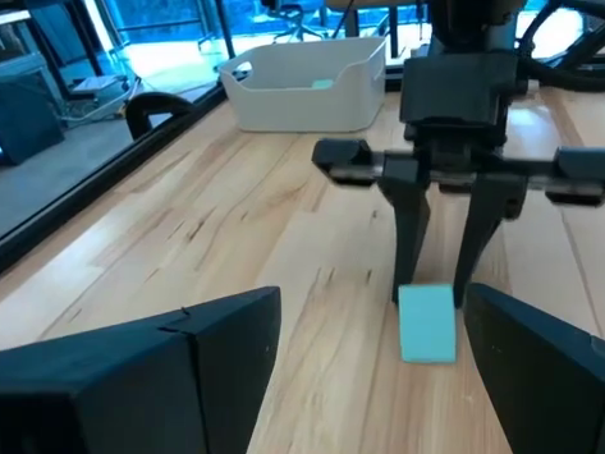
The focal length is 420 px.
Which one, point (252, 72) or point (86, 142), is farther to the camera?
point (86, 142)

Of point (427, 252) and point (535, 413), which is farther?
point (427, 252)

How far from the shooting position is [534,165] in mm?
231

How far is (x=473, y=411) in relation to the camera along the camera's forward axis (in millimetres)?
196

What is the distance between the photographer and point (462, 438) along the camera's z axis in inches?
7.37

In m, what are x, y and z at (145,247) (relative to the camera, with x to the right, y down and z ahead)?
(-0.134, 0.018, 0.365)

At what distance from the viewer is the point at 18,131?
280.5 centimetres

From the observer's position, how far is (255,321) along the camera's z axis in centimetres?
8.6

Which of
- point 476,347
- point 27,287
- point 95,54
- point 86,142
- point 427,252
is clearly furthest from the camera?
point 95,54

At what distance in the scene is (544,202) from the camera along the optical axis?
1.063 feet

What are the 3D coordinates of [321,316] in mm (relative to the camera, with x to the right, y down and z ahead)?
(13, 58, 266)

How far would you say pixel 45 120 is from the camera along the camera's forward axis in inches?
116.47

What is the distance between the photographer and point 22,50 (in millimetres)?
3165

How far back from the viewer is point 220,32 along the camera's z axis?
4217 millimetres

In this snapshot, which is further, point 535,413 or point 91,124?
point 91,124

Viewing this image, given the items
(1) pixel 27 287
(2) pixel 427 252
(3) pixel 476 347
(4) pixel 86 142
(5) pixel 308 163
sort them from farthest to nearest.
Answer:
(4) pixel 86 142, (5) pixel 308 163, (1) pixel 27 287, (2) pixel 427 252, (3) pixel 476 347

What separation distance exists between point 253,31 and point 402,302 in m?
4.278

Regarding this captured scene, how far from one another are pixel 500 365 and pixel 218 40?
470.2cm

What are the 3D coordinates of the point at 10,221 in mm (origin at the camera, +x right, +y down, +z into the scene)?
(-1456, -25, 2174)

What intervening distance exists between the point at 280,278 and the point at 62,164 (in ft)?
9.411

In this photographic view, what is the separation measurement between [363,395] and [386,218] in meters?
0.165

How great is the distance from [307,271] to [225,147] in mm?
269

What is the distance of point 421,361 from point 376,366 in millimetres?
25
